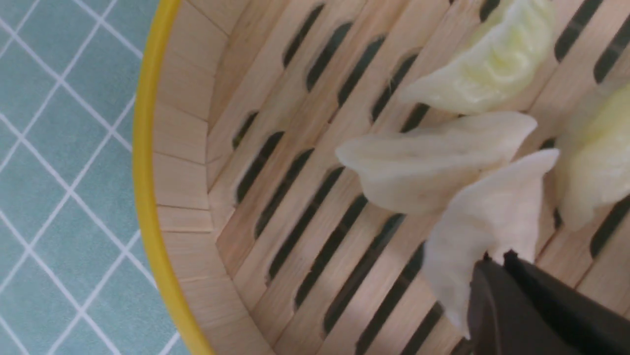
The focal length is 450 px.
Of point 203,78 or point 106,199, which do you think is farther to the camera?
point 106,199

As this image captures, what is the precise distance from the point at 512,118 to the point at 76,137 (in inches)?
8.75

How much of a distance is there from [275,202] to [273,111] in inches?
1.44

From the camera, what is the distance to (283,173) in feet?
0.574

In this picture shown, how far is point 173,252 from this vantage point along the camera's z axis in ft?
0.487

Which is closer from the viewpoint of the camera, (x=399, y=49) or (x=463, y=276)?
(x=463, y=276)

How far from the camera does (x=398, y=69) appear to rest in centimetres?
16.7

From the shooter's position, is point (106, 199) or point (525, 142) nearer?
point (525, 142)

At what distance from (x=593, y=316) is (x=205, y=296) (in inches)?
4.53

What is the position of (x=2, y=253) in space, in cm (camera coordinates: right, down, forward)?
(-18.3, 3.9, 25.4)

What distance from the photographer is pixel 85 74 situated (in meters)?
0.250

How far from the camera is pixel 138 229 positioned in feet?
0.745

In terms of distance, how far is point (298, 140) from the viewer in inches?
6.84

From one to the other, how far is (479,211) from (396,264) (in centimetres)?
4.3

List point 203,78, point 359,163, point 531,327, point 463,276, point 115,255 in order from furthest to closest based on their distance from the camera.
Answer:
point 115,255, point 203,78, point 359,163, point 463,276, point 531,327

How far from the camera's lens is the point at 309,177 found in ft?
0.562

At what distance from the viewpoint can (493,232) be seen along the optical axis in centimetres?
12.6

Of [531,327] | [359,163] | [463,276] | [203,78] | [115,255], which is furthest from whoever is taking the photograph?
[115,255]

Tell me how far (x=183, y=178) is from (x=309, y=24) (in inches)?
3.06

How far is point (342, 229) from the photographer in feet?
0.545

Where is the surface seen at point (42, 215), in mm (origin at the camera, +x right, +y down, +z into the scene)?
(-156, 16, 248)

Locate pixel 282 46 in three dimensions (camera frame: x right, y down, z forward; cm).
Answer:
(-1.7, -5.6, 17.9)

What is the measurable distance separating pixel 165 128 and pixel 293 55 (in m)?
0.058
